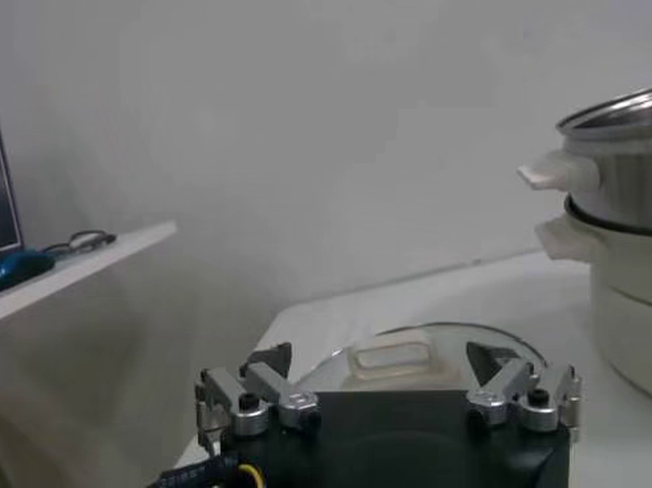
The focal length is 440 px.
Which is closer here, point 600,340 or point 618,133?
point 618,133

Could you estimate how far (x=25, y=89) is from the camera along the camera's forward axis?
79.6 cm

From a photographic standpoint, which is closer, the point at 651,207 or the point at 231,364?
the point at 651,207

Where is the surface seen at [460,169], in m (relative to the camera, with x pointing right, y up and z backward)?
(0.210, 0.117, -0.671)

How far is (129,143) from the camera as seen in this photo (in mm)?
783

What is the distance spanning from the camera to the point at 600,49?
58.2 centimetres

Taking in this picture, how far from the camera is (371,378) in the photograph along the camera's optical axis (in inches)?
16.93

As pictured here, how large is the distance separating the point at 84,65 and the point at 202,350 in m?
0.55

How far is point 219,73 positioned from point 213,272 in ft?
1.13

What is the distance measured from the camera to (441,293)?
63.7 cm

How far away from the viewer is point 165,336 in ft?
2.92

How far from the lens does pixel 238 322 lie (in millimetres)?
842

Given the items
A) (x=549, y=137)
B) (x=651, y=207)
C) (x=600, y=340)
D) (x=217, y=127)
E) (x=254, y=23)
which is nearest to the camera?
(x=651, y=207)

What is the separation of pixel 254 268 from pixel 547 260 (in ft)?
1.61

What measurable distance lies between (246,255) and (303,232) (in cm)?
11.7

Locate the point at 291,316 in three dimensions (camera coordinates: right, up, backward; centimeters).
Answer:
(-5.7, -12.1, -73.6)

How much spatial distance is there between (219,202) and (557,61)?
0.58 meters

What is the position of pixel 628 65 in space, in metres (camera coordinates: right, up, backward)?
(0.424, 0.250, -0.579)

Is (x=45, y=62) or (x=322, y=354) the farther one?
(x=45, y=62)

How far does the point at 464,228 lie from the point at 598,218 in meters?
0.38

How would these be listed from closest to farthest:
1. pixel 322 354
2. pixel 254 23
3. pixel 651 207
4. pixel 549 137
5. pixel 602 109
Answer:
1. pixel 651 207
2. pixel 602 109
3. pixel 322 354
4. pixel 549 137
5. pixel 254 23

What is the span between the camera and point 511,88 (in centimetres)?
62.2

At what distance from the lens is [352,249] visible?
749 mm
